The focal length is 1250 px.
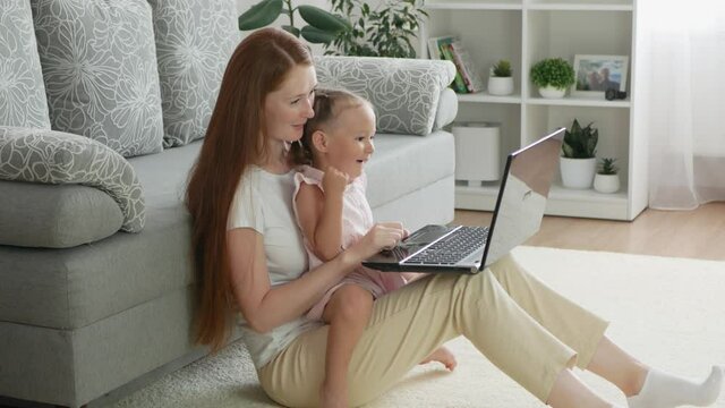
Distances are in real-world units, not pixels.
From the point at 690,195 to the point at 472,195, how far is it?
0.75 m

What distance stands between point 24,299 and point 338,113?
67 cm

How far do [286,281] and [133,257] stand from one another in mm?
304

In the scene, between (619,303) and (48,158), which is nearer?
(48,158)

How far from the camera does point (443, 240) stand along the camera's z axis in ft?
7.95

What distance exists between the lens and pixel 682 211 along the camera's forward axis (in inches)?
170

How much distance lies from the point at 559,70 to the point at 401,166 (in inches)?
46.7

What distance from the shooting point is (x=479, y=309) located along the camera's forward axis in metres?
2.22

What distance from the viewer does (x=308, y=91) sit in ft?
7.71

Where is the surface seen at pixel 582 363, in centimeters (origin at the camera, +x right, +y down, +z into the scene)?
(41, 30, 233)

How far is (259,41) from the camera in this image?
7.64 feet

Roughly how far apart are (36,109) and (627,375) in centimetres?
141

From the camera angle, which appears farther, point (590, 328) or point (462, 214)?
point (462, 214)

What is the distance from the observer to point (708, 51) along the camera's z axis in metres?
4.28

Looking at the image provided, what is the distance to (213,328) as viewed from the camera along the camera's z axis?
2.41 m

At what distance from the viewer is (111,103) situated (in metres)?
3.01

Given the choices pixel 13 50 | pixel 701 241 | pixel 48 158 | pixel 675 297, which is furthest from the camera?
pixel 701 241

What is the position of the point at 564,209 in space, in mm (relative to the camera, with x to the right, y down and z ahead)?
(693, 17, 4293)

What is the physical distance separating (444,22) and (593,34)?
55 centimetres

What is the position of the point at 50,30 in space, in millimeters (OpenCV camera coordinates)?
(-731, -407, 2934)

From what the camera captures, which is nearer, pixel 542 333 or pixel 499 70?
pixel 542 333

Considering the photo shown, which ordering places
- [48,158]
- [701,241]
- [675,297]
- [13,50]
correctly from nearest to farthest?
[48,158]
[13,50]
[675,297]
[701,241]

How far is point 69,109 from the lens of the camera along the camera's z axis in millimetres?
2961
